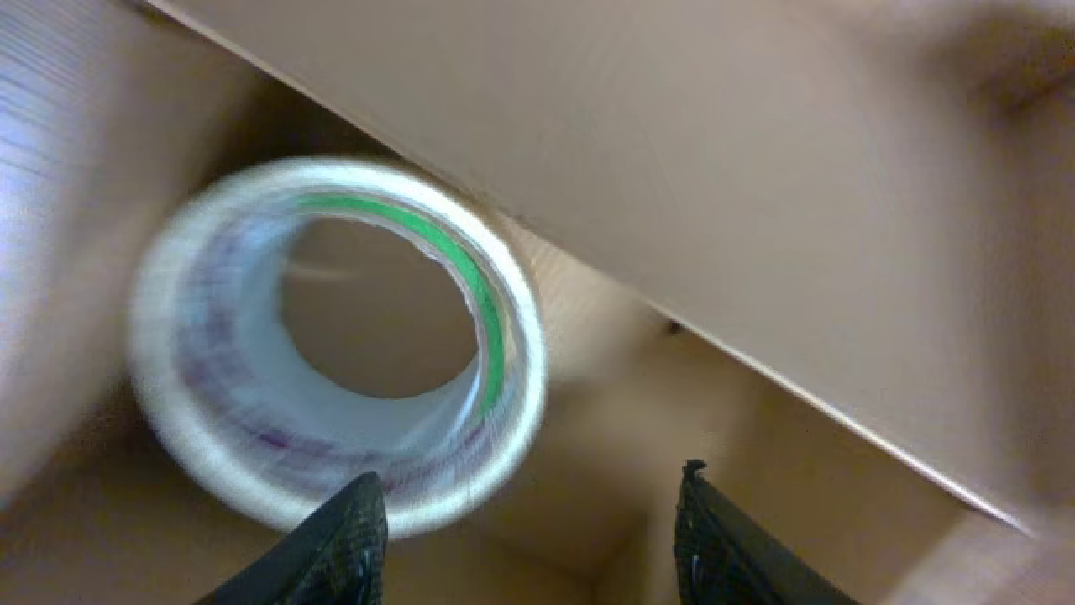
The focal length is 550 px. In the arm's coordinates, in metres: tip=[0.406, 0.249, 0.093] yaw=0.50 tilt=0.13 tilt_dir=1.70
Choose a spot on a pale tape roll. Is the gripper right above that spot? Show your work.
Pale tape roll: at (266, 431)
Spot straight below the gripper: (524, 387)
Error right in the picture ≈ -0.077 m
Error up in the picture ≈ -0.024 m
Picture right, in the arm's axes = (cos(yaw), sin(yaw)) = (cos(0.50), sin(0.50)) = (0.878, 0.479)
Picture up, in the arm's axes = (-sin(yaw), cos(yaw)) = (-0.479, 0.878)
Move = error right * picture right + error up * picture up = -0.077 * (0.878, 0.479) + (-0.024) * (-0.479, 0.878) = (-0.056, -0.058) m
New position = tip + move = (0.406, 0.249) + (-0.056, -0.058) = (0.350, 0.191) m
Length of the move = sqrt((-0.056)^2 + (-0.058)^2) = 0.081 m
Lined up (within 0.02 m)? 0.081 >= 0.02, so no
